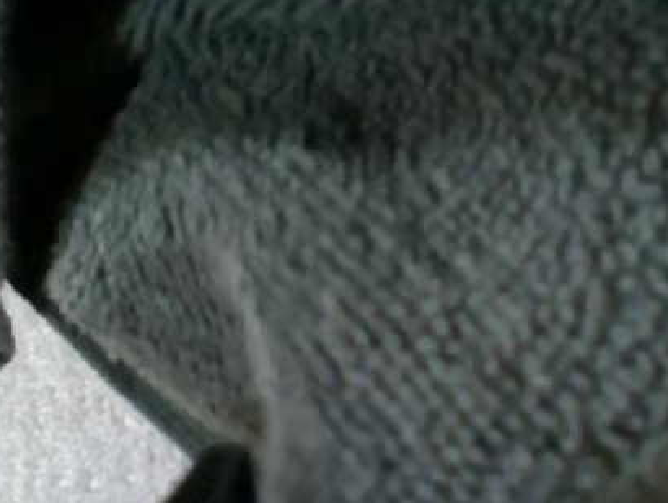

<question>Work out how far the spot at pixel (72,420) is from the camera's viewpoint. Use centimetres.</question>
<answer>19</answer>
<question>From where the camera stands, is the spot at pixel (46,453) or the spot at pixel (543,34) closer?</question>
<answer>spot at pixel (543,34)</answer>
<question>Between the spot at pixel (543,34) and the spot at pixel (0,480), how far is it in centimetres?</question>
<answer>15</answer>
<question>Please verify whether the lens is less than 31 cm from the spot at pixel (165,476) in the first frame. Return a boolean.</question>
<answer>True</answer>
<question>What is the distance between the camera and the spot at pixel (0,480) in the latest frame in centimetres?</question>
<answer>20</answer>
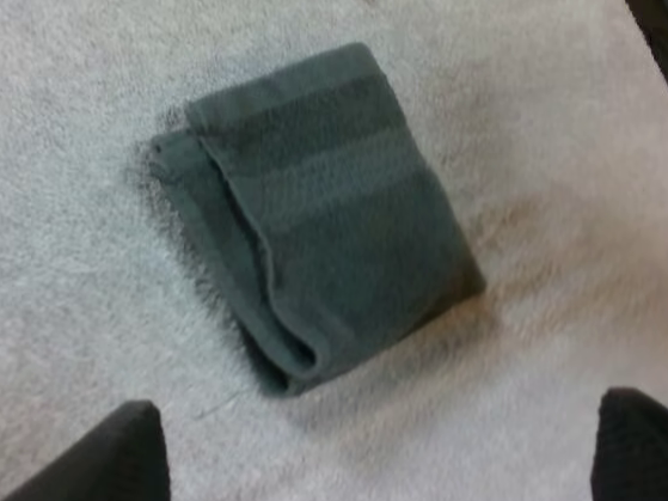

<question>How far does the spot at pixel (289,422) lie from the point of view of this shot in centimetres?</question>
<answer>33</answer>
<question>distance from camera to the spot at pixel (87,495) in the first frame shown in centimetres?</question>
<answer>18</answer>
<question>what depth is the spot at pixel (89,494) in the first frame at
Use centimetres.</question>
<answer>18</answer>
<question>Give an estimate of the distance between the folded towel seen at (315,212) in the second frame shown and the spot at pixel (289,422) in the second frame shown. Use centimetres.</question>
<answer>10</answer>
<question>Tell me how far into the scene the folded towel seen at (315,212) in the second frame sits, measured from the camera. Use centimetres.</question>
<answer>35</answer>
